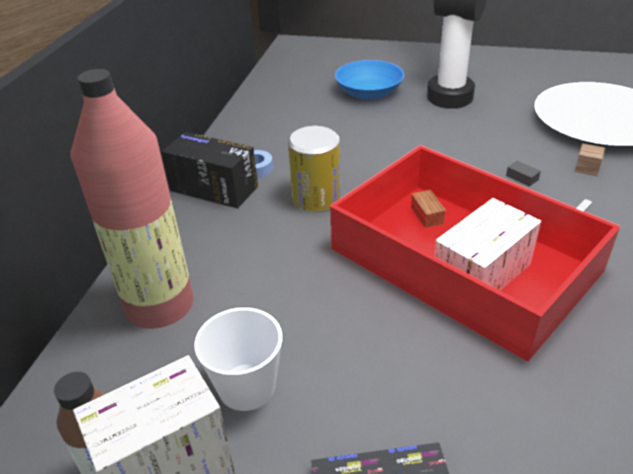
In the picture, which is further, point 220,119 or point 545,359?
point 220,119

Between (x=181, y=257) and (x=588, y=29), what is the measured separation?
11.705ft

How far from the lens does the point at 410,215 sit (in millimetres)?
901

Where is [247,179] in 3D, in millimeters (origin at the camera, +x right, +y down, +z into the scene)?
(-106, -89, 940)

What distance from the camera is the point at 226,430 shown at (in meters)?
0.64

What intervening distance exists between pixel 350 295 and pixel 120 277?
0.28 metres

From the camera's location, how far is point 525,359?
0.69 metres

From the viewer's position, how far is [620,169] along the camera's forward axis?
97.8 cm

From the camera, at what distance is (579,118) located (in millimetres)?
1102

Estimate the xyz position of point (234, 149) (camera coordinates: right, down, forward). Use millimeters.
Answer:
(-123, -132, 927)

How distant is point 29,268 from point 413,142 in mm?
640

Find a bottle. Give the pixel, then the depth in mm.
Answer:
(131, 205), 636 mm

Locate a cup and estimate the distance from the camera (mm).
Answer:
(240, 352), 688 mm

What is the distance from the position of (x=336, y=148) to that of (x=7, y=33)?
289.0 centimetres

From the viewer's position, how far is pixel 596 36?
3496 millimetres

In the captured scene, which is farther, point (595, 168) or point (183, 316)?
point (595, 168)

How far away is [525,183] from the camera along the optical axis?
0.95 m

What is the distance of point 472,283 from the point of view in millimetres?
691

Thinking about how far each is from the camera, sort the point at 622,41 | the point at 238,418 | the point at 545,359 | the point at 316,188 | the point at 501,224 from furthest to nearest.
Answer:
the point at 622,41
the point at 316,188
the point at 501,224
the point at 545,359
the point at 238,418
